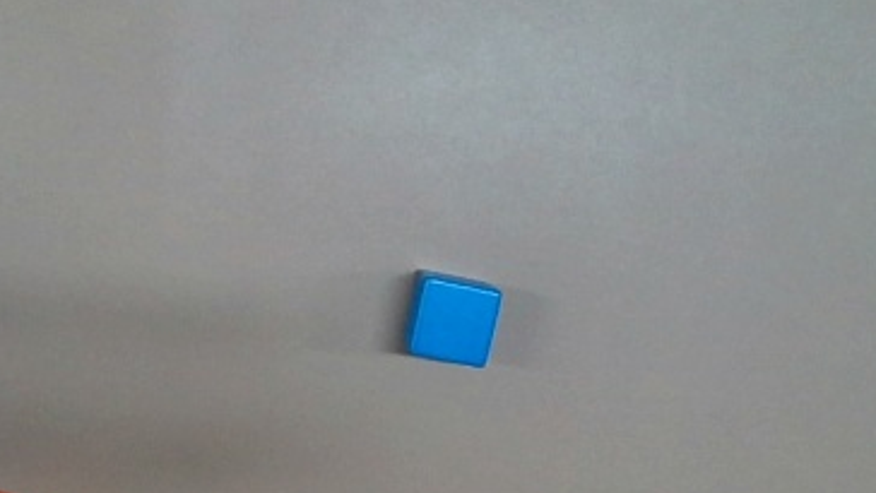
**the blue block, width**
around 5.5 centimetres

